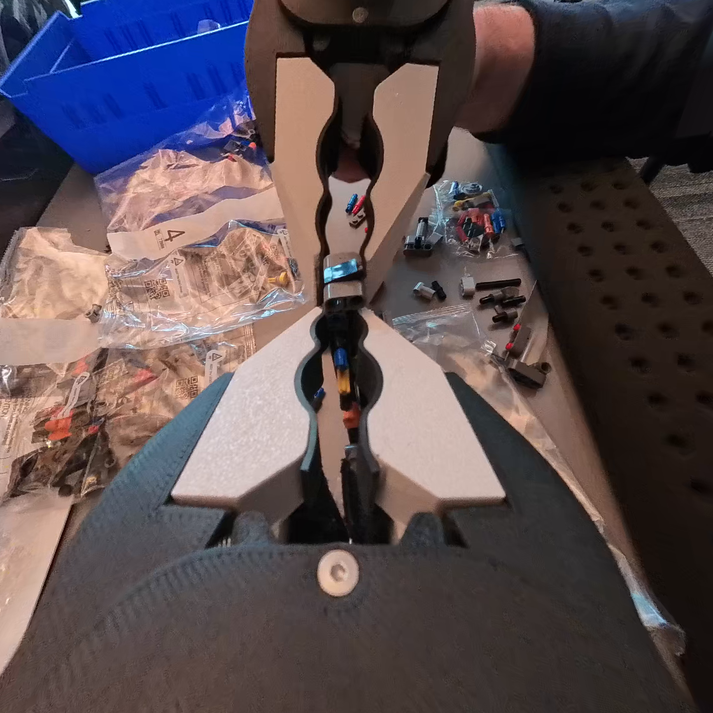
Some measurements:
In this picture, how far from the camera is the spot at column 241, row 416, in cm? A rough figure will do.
~8 cm
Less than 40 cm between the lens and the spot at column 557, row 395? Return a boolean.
True
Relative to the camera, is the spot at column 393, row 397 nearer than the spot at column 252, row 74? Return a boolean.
True
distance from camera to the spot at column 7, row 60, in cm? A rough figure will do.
~33 cm
